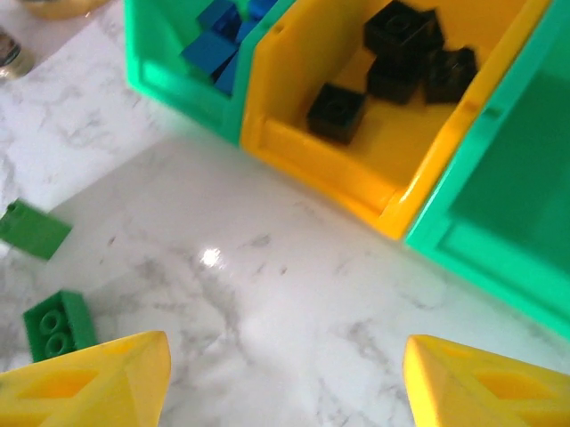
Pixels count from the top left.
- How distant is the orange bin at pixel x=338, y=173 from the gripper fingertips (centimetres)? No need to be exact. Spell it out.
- Thirteen centimetres.
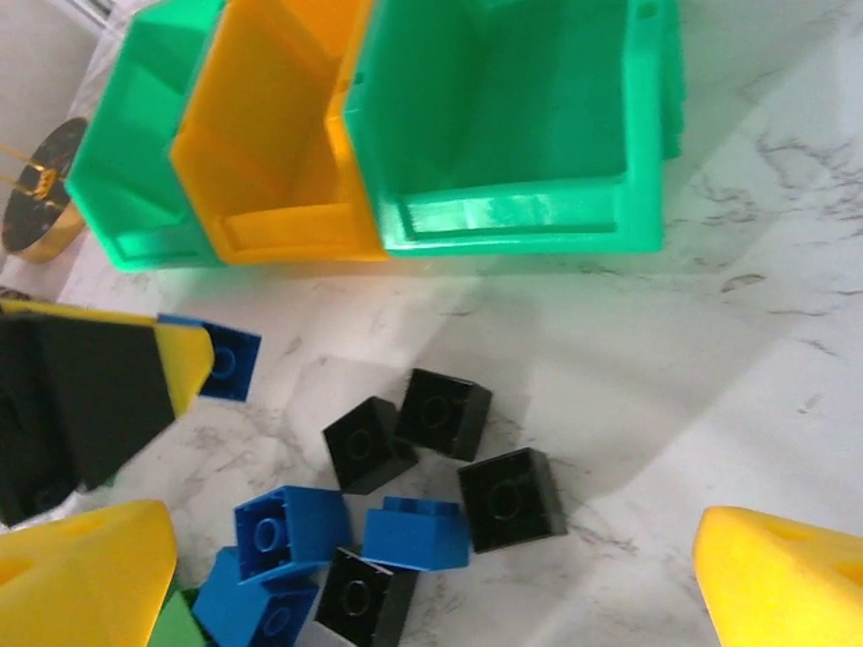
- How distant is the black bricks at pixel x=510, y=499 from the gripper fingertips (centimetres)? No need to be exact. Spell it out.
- Eleven centimetres.
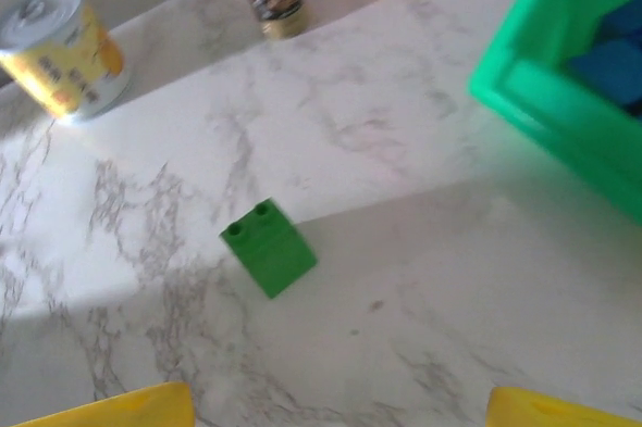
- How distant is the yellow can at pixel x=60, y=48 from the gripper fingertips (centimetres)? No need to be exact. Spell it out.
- Thirty-two centimetres.
